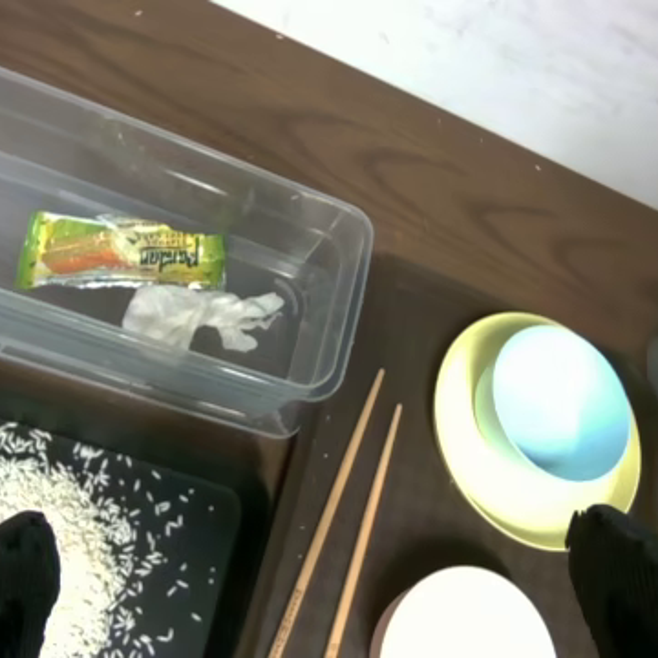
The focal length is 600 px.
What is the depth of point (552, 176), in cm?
59.5
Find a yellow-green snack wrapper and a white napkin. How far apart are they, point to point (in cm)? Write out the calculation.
Yellow-green snack wrapper: pixel (108, 249), depth: about 40.9 cm
White napkin: pixel (169, 311), depth: about 39.0 cm
Gap across the image: about 6.4 cm
Depth gap = 40.9 - 39.0 = 1.9 cm
Total distance = sqrt(gap across the image^2 + depth gap^2) = sqrt(6.4^2 + 1.9^2) = 6.7 cm
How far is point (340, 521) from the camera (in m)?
0.40
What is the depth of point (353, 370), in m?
0.45
